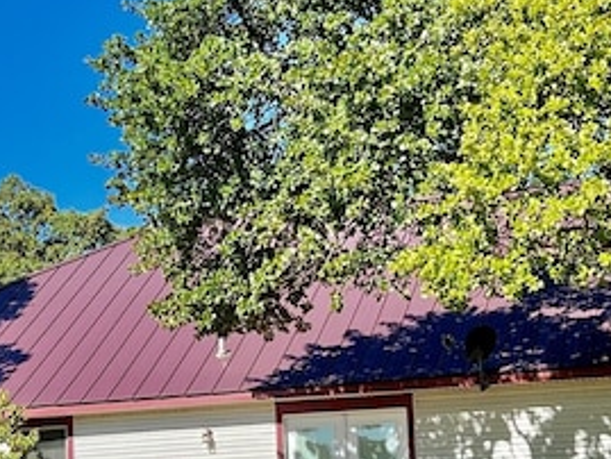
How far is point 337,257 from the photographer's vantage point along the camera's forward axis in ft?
42.2

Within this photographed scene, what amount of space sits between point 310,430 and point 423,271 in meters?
6.15

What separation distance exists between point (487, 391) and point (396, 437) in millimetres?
1386

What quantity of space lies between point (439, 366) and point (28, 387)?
19.6 ft

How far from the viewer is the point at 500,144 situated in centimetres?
1099

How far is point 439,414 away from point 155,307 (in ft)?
14.3

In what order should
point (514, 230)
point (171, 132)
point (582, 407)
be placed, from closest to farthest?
1. point (514, 230)
2. point (171, 132)
3. point (582, 407)

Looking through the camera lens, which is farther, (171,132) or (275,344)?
(275,344)

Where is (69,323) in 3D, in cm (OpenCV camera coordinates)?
(-383, 153, 1969)

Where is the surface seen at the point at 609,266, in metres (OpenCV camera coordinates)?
(2.68, 0.34, 11.18)

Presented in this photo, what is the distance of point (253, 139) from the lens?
527 inches

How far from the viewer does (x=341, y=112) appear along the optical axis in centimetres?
1200

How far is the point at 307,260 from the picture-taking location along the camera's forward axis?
1329 centimetres

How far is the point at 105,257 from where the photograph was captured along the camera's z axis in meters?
22.0

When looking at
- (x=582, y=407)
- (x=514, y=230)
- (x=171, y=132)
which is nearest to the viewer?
(x=514, y=230)

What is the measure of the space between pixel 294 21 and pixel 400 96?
1878 mm

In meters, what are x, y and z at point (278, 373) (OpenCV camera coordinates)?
(-0.38, 2.02, 17.16)

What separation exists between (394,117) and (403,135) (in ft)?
0.74

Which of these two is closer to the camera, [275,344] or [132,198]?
[132,198]

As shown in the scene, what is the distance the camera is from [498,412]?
16579 millimetres

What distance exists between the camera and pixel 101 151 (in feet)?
48.4

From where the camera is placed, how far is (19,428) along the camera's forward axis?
1660 centimetres

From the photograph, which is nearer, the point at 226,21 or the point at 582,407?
the point at 226,21
